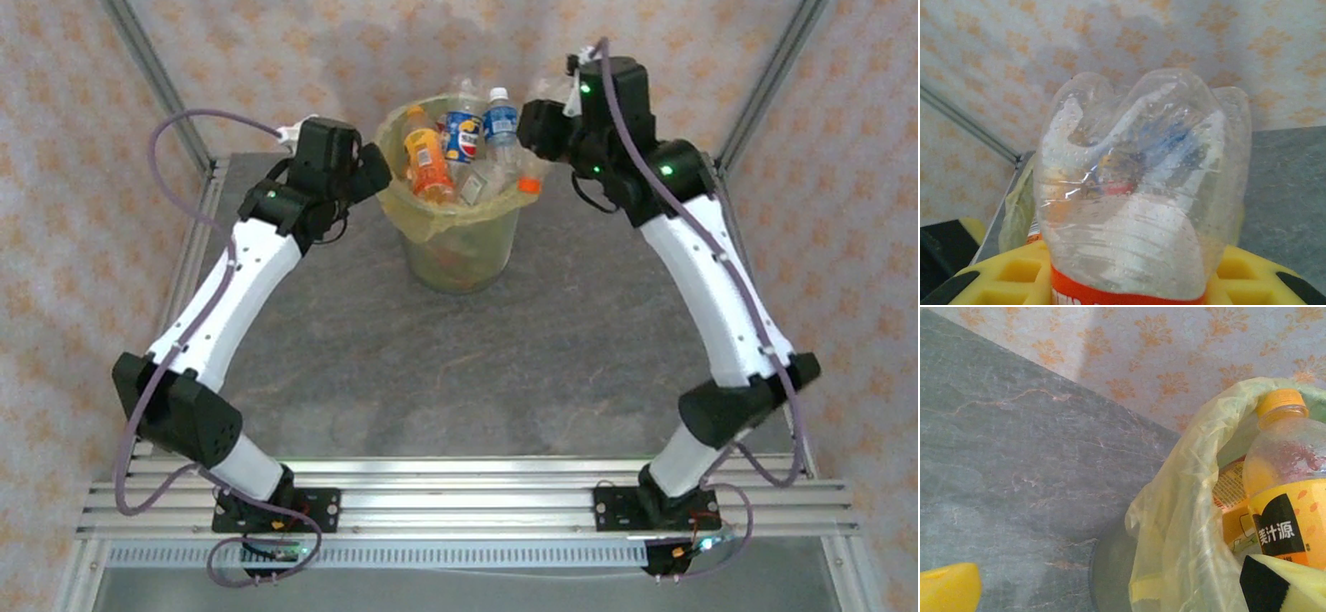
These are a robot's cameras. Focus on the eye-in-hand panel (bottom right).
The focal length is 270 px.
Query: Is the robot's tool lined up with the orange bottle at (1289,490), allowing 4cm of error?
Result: nope
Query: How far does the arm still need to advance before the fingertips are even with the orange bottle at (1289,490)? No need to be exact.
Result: about 6cm
